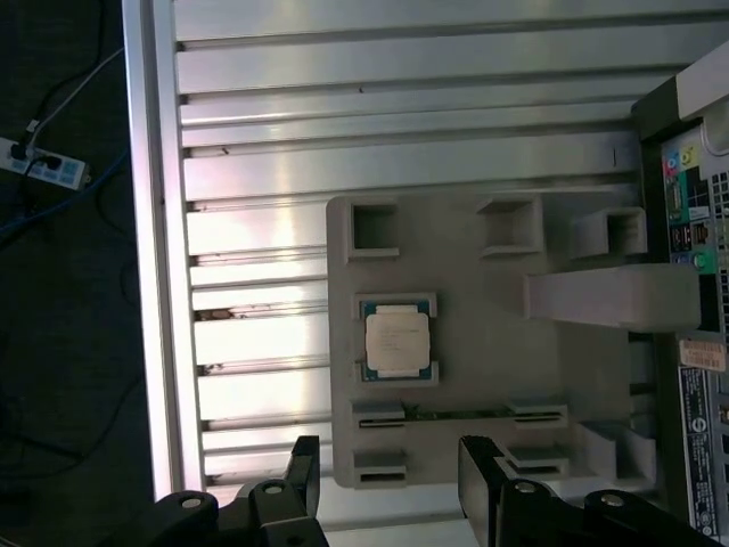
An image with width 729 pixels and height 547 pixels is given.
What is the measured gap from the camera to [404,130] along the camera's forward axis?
1.095 ft

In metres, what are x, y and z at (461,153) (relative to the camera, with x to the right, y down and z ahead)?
(0.073, -0.094, 0.334)

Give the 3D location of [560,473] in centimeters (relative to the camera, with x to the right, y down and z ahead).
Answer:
(13.4, 13.0, 30.2)

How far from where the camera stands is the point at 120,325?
3.749 feet

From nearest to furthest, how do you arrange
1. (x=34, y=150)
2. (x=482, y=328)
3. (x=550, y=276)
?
1. (x=550, y=276)
2. (x=482, y=328)
3. (x=34, y=150)

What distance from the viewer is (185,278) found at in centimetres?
32.6

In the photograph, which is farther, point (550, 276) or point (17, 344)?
point (17, 344)

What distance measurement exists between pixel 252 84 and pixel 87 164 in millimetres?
1036

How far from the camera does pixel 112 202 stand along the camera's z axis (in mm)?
1147

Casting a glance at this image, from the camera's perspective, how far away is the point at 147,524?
0.09 meters

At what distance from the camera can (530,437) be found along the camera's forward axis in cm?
32.3

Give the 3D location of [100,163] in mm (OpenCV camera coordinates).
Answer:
(-673, -300, 1150)

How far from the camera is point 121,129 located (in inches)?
45.48

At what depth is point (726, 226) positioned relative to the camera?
0.883 feet

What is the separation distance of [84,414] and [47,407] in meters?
0.10

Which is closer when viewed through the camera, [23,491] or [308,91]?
[308,91]

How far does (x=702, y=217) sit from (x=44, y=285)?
1334 millimetres

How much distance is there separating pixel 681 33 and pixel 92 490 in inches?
55.90

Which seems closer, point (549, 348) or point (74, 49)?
point (549, 348)

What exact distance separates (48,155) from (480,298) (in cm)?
123.6

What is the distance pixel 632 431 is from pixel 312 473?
27.0 centimetres

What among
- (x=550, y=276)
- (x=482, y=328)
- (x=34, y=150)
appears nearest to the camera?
(x=550, y=276)

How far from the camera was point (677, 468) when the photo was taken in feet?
1.04
